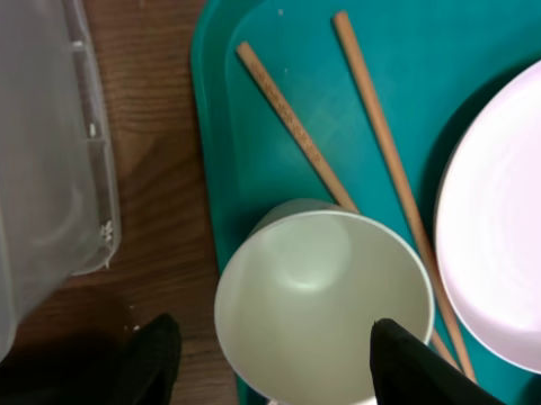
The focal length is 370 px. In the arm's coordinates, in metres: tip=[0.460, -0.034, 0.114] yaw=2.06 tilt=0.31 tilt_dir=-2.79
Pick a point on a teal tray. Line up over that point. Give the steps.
Teal tray: at (448, 48)
Going straight down, the gripper lands at: (267, 239)
Offset right in the picture ~ 0.097 m
Offset up in the picture ~ 0.101 m
Picture right, in the arm's axes = (cos(yaw), sin(yaw)) = (cos(2.06), sin(2.06)) = (-0.470, 0.883)
Picture up, in the arm's axes = (-sin(yaw), cos(yaw)) = (-0.883, -0.470)
Move = offset right * picture right + offset up * picture up = 0.097 * (-0.470, 0.883) + 0.101 * (-0.883, -0.470) = (-0.135, 0.038) m
Goal = tip + move = (0.460, -0.034) + (-0.135, 0.038) = (0.325, 0.004) m
Length of the move = sqrt((-0.135)**2 + 0.038**2) = 0.140 m
Already lined up (within 0.02 m)? 0.140 >= 0.02, so no
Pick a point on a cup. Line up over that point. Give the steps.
Cup: at (325, 273)
Going straight down, the gripper lands at: (267, 239)
Offset right in the picture ~ 0.031 m
Offset up in the picture ~ -0.020 m
Picture right, in the arm's axes = (cos(yaw), sin(yaw)) = (cos(2.06), sin(2.06)) = (-0.470, 0.883)
Picture up, in the arm's axes = (-sin(yaw), cos(yaw)) = (-0.883, -0.470)
Move = offset right * picture right + offset up * picture up = 0.031 * (-0.470, 0.883) + (-0.020) * (-0.883, -0.470) = (0.003, 0.037) m
Goal = tip + move = (0.460, -0.034) + (0.003, 0.037) = (0.463, 0.003) m
Length of the move = sqrt(0.003**2 + 0.037**2) = 0.037 m
Already lined up (within 0.02 m)? 0.037 >= 0.02, so no
